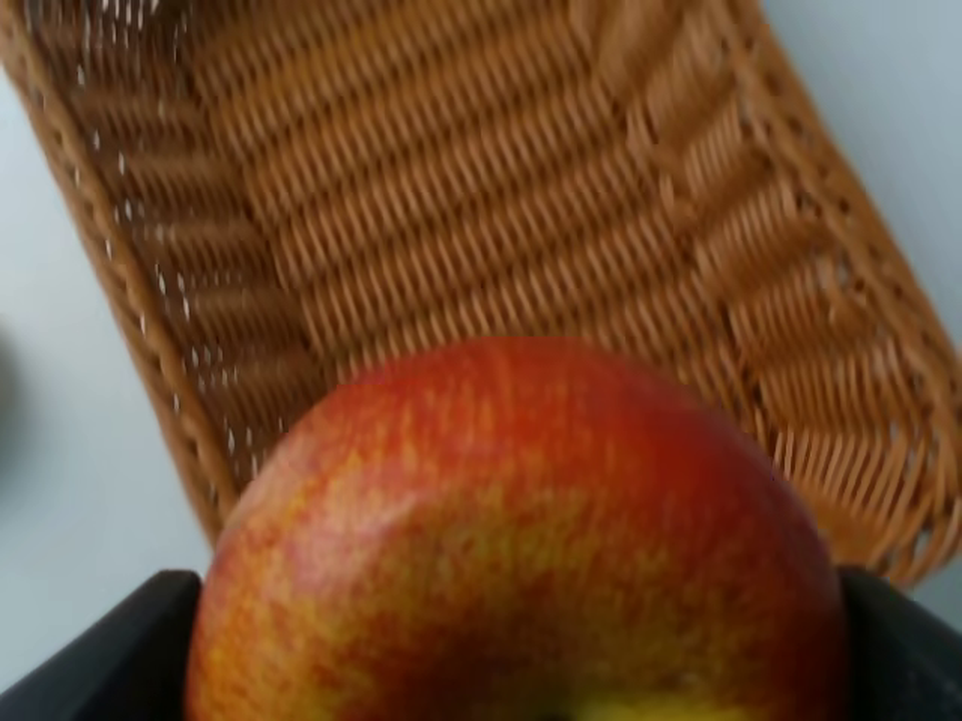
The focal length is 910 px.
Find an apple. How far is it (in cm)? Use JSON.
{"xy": [519, 543], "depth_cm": 8.4}
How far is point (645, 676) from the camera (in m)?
0.088
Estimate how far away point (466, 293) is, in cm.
30.8
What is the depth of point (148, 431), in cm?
31.7
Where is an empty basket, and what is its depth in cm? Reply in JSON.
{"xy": [453, 197], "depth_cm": 31.0}
